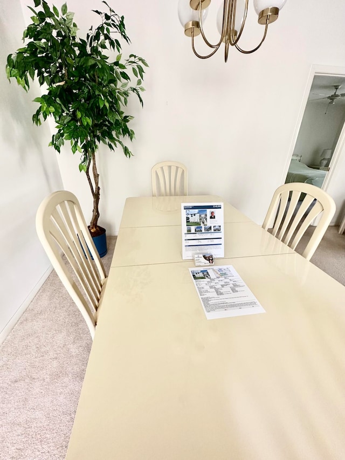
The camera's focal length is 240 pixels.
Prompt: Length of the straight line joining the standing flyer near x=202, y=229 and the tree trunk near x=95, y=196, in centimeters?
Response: 129.5 centimeters

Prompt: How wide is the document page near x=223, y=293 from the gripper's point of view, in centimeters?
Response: 21.1 centimeters

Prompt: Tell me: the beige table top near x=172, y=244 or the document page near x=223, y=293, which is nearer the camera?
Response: the document page

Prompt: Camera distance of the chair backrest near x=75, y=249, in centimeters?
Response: 104.5 centimeters

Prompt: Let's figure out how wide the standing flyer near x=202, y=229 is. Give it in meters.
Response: 0.229 meters

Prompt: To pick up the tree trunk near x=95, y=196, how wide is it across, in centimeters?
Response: 5.8 centimeters

